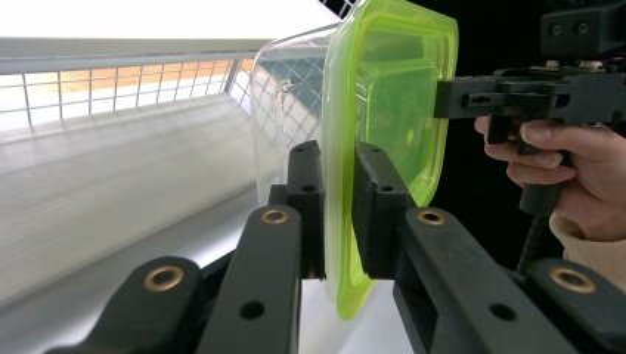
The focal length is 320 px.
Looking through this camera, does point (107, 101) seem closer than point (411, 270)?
No

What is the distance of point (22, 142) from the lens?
0.944 feet

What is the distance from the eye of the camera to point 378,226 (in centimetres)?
8.5

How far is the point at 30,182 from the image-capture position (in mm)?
269

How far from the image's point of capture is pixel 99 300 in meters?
0.249

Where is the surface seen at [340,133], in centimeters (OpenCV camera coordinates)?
(0.8, -1.4, 10.0)

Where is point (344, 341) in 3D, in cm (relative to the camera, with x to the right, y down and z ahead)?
(3.2, 16.8, 32.6)

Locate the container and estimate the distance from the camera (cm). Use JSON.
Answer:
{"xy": [384, 111], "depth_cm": 19.3}

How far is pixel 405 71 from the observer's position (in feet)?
0.633

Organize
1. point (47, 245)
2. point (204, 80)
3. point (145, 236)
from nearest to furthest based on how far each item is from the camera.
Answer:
point (47, 245) < point (145, 236) < point (204, 80)

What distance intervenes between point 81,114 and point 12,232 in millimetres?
145

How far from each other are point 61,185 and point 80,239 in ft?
0.190

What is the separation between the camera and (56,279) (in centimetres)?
24.2

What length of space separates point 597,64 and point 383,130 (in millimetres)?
161

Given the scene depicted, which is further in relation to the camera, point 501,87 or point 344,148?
point 501,87

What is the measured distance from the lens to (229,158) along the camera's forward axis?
395 mm

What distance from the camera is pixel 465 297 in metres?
0.053

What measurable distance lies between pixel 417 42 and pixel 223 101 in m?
0.343
